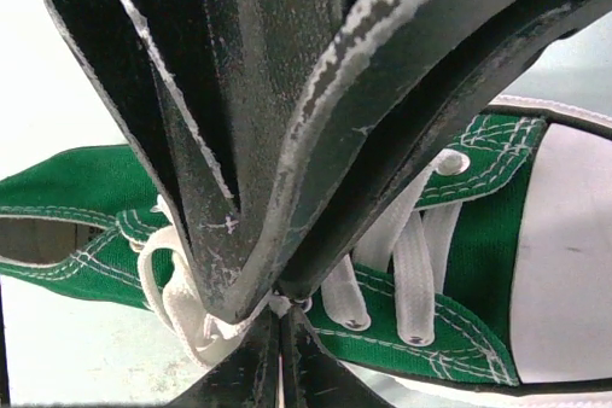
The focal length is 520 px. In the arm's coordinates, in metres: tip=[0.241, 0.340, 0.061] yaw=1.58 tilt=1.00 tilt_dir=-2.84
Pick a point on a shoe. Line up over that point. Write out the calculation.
Shoe: at (553, 283)
Where the gripper would land: (338, 307)
Offset right in the image ≈ 0.071 m
Offset up in the image ≈ 0.008 m
Image right, in the arm's axes = (cos(yaw), sin(yaw)) = (cos(1.58), sin(1.58)) = (-0.009, 1.000)
Image up, in the arm's axes = (-sin(yaw), cos(yaw)) = (-1.000, -0.009)
Move = offset right × image right + offset up × image up = 0.071 × (-0.009, 1.000) + 0.008 × (-1.000, -0.009) = (-0.009, 0.071) m
Target = tip + move = (0.241, 0.340) + (-0.009, 0.071) = (0.232, 0.411) m
Distance to move = √((-0.009)² + 0.071²) = 0.072 m
Lined up already (within 0.02 m)? 0.072 ≥ 0.02, so no
